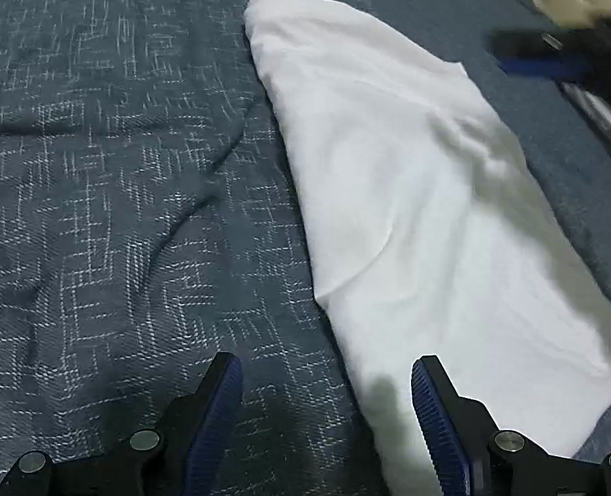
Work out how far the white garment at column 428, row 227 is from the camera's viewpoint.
0.208 metres.

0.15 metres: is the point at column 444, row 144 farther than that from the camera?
Yes.

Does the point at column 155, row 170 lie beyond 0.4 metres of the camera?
No.

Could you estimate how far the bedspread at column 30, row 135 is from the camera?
0.151 metres.

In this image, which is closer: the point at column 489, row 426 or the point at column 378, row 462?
The point at column 489, row 426.

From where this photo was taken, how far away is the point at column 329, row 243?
0.187 metres.

